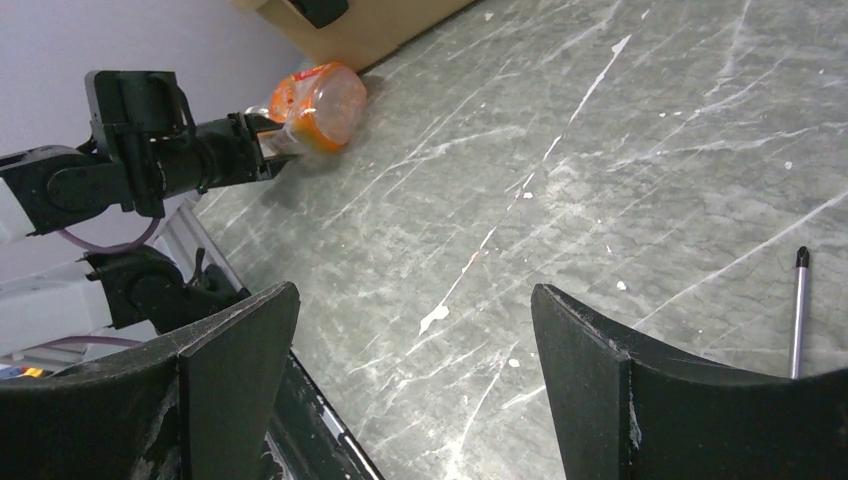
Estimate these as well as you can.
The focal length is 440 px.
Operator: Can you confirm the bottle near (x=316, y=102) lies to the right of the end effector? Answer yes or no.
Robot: No
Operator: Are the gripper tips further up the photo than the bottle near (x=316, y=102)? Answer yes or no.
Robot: No
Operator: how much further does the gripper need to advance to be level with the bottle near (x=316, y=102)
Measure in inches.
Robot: 14.2
